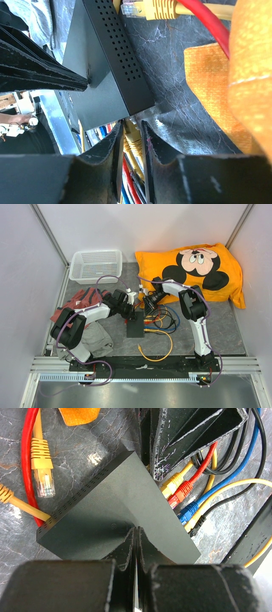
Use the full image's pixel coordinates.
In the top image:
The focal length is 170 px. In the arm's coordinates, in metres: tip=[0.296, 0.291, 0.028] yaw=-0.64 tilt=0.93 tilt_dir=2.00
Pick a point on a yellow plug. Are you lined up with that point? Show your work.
Yellow plug: pixel (135, 147)
Going straight down, the gripper lands at: (132, 125)
Gap right in the image ≈ 0.008 m
Gap up in the image ≈ -0.017 m
Image right, in the arm's axes = (cos(yaw), sin(yaw)) = (cos(-0.64), sin(-0.64)) = (0.802, -0.597)
Image up, in the arm's axes = (-sin(yaw), cos(yaw)) = (0.597, 0.802)
Move = gap right × image right + gap up × image up = 0.008 × (0.802, -0.597) + (-0.017) × (0.597, 0.802) = (-0.004, -0.018) m
New position = tip + move = (0.296, 0.291) + (-0.004, -0.018) = (0.292, 0.273) m
Distance to move = √((-0.004)² + (-0.018)²) = 0.018 m
Lined up (within 0.02 m)? 0.018 < 0.02, so yes
